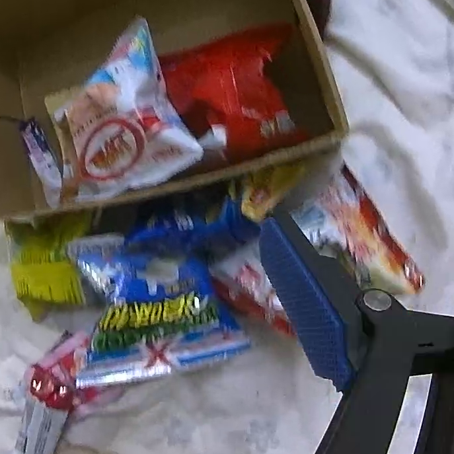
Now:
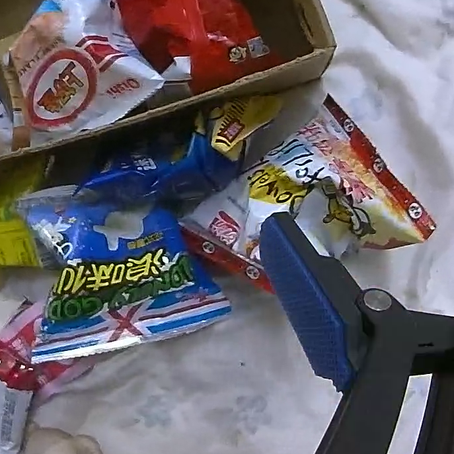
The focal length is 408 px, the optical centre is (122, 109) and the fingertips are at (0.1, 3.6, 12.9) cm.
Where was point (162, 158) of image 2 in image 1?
[198, 216]
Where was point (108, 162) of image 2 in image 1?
[151, 218]
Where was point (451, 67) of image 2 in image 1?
out of view
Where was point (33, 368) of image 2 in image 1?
[71, 392]
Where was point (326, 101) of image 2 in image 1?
[342, 169]
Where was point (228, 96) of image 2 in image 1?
[257, 167]
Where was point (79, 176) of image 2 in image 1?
[124, 228]
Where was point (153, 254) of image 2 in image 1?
[186, 296]
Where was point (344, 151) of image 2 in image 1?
[353, 216]
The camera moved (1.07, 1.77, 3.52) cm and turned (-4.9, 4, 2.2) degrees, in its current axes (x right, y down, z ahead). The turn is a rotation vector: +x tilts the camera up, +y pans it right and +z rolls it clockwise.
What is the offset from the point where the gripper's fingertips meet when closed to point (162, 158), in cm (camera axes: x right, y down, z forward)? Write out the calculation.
In image 1: (198, 216)
Lens distortion: too large to triangulate
Estimated depth ≈ 19.7 cm
Right of the camera = (x − centre x) × depth ÷ focal length = (162 − 122) × 19.7 ÷ 408 = 1.9 cm
Down from the camera = (y − centre y) × depth ÷ focal length = (158 − 109) × 19.7 ÷ 408 = 2.4 cm
Offset = (right, down, depth) − fingertips = (1.9, 2.4, 19.7) − (0.1, 3.6, 12.9) = (1.8, -1.2, 6.8) cm
If I closed now, would that point be between the fingertips? no
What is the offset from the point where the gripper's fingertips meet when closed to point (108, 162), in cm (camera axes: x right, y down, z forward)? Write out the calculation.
In image 1: (151, 218)
Lens distortion: too large to triangulate
Estimated depth ≈ 21.2 cm
Right of the camera = (x − centre x) × depth ÷ focal length = (108 − 122) × 21.2 ÷ 408 = -0.7 cm
Down from the camera = (y − centre y) × depth ÷ focal length = (162 − 109) × 21.2 ÷ 408 = 2.8 cm
Offset = (right, down, depth) − fingertips = (-0.7, 2.8, 21.2) − (0.1, 3.6, 12.9) = (-0.8, -0.8, 8.3) cm
If I closed now, would that point be between the fingertips? no
